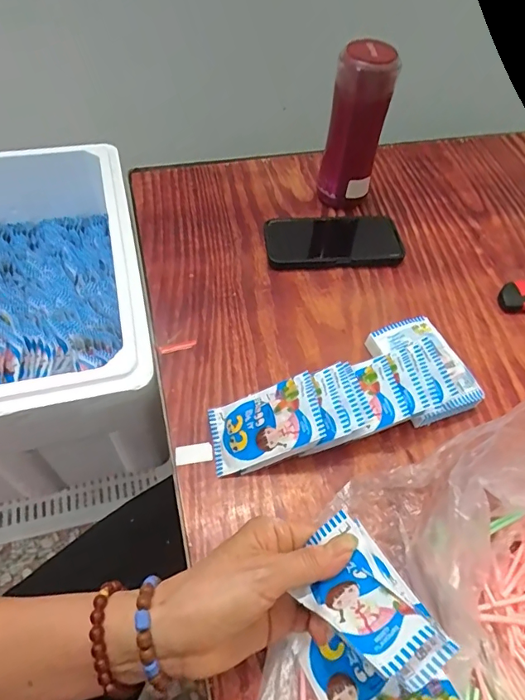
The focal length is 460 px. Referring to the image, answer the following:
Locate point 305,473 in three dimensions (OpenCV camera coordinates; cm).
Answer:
(3.8, 10.9, 41.3)

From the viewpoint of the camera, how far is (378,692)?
31.6 cm

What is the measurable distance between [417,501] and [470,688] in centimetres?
12.8

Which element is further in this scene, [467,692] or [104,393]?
[104,393]

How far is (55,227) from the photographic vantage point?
2.357 ft

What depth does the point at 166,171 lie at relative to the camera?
2.133 ft

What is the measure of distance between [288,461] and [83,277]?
42.5cm

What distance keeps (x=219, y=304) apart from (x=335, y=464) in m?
0.217

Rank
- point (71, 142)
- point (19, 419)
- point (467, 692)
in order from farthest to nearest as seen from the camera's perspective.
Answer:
point (71, 142)
point (19, 419)
point (467, 692)

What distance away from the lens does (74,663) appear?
26.9 centimetres

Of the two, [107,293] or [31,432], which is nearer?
[31,432]

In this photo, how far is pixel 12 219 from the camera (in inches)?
28.02

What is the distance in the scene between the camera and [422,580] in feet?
1.152

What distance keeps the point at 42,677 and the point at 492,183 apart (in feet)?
2.446

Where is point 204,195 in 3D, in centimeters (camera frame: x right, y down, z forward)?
(-8.0, -21.2, 63.5)

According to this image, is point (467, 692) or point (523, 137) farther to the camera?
point (523, 137)

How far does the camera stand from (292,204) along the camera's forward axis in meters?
0.626

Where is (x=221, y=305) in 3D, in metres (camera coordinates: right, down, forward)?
(-0.046, -0.050, 0.521)

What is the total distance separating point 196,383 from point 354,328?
0.182m

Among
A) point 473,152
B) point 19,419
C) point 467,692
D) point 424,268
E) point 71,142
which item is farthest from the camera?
point 473,152

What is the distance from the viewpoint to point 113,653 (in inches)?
10.38

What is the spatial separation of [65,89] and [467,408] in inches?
19.73

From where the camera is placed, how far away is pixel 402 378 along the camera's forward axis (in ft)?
1.363
